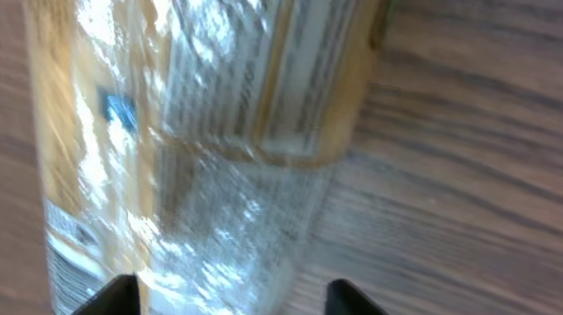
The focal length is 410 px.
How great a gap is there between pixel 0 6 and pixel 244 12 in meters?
0.09

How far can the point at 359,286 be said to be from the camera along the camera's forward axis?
144 mm

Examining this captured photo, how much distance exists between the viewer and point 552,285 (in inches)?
5.11

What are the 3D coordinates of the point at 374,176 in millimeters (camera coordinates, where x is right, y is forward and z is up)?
(26, 123, -5)

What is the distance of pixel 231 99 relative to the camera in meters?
0.09

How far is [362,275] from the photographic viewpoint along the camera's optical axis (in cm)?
14.2

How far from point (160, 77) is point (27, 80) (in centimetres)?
6.8

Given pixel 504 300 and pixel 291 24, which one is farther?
pixel 504 300

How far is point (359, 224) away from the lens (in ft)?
0.43

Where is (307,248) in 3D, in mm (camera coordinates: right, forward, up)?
(8, 140, -30)

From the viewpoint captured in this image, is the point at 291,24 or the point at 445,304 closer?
the point at 291,24

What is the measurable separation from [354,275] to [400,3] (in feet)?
0.29

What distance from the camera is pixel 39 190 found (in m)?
0.15

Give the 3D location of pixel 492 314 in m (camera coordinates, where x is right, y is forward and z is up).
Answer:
(0.066, 0.139, -0.050)

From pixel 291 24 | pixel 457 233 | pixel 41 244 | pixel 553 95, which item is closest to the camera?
pixel 291 24

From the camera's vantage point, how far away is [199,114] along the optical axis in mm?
95

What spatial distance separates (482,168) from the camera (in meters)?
0.12

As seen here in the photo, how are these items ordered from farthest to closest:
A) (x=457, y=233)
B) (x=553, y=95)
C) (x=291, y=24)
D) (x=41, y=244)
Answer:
1. (x=41, y=244)
2. (x=457, y=233)
3. (x=553, y=95)
4. (x=291, y=24)

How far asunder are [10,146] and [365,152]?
0.417 ft

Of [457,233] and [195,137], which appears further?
[457,233]

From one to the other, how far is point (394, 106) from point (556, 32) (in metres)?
0.04

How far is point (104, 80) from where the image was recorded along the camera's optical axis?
96 millimetres

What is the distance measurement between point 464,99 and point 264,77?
0.05 m
